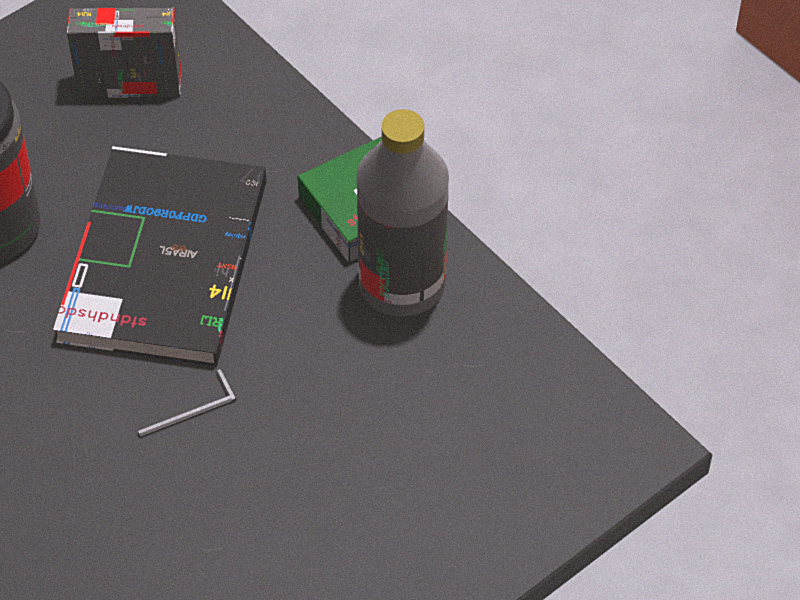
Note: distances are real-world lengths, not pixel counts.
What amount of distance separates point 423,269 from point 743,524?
0.861 meters

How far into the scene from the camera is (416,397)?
5.293 ft

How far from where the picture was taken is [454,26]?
2783 millimetres

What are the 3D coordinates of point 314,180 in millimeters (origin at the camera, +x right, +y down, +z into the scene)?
(-66, -93, 1699)

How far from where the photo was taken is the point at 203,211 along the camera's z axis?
5.554ft

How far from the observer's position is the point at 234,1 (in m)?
2.808

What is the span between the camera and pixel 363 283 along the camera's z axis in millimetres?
1652

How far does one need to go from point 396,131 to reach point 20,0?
1.397 m

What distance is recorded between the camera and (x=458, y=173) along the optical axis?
2.641 meters

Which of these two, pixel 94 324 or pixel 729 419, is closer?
pixel 94 324

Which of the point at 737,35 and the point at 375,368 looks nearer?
the point at 375,368

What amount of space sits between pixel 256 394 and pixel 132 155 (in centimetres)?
23.9

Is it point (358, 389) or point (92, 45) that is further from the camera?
point (92, 45)

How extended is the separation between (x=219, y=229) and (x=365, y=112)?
1035 millimetres

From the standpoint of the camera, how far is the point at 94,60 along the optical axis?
1.748 meters

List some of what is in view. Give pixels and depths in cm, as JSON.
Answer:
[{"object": "book", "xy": [162, 256], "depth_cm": 166.7}, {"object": "bottle", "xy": [402, 219], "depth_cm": 156.1}]

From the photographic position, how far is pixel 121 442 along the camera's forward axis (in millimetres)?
1590

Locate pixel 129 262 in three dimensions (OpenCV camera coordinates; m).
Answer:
(-0.205, -0.028, 1.664)
